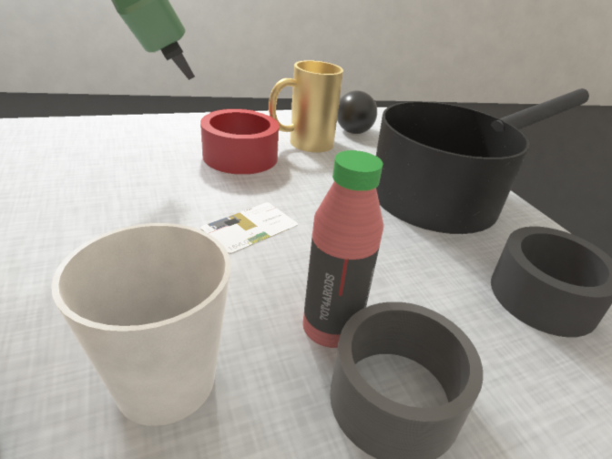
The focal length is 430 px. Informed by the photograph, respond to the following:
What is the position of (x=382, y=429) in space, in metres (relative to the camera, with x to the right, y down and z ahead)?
(0.044, 0.115, 0.243)

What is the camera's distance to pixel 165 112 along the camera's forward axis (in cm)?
252.8

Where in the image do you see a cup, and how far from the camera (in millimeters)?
(142,292), 288 millimeters

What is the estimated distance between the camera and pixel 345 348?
26.7cm

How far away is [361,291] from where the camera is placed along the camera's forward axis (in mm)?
299

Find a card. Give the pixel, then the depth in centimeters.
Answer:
(249, 227), 44.9 centimeters

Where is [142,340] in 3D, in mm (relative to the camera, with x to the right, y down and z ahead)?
(-77, 52, 209)

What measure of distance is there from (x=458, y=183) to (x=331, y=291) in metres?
0.216

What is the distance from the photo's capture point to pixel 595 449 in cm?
27.0

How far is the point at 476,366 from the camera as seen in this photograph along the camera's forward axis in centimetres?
26.2

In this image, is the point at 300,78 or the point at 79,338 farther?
the point at 300,78

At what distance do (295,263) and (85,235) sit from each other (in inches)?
7.82

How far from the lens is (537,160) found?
2453 mm

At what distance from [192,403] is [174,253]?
3.70 inches

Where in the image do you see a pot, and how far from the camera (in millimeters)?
[452,178], 430 millimeters

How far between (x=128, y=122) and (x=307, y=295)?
0.459 metres

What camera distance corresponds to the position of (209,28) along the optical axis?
258.8 centimetres

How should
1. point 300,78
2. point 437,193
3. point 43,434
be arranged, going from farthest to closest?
point 300,78
point 437,193
point 43,434

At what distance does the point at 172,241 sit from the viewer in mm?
276

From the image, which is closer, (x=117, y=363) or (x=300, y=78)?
(x=117, y=363)
